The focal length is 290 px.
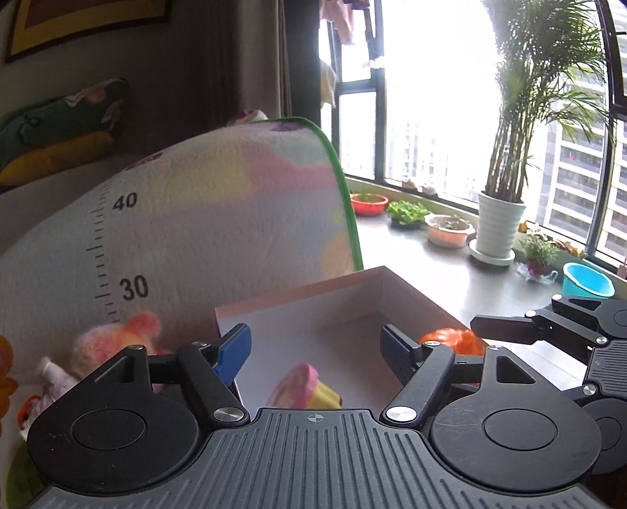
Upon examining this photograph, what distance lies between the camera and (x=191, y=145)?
0.355 meters

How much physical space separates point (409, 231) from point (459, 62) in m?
1.420

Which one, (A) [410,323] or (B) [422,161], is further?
(B) [422,161]

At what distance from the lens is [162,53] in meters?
0.759

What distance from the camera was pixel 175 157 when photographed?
0.328m

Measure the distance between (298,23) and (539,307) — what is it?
165.3 centimetres

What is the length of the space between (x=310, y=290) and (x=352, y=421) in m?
0.247

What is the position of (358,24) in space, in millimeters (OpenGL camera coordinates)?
(391, 2087, -1978)

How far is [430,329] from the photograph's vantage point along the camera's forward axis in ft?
0.905

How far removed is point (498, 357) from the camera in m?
0.085

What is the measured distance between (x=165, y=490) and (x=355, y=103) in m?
3.153

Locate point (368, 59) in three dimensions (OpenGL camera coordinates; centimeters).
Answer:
(49.4, 183.8, -221.7)

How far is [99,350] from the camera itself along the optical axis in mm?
184

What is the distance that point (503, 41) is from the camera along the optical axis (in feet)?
3.534

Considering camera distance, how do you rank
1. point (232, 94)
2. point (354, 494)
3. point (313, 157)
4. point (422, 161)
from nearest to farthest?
point (354, 494) → point (313, 157) → point (232, 94) → point (422, 161)

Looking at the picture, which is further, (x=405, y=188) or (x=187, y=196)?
(x=405, y=188)

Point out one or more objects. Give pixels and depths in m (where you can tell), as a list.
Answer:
- toy cupcake (304, 386)
- play mat (188, 219): 0.285 m

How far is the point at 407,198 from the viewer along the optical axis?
238.0cm
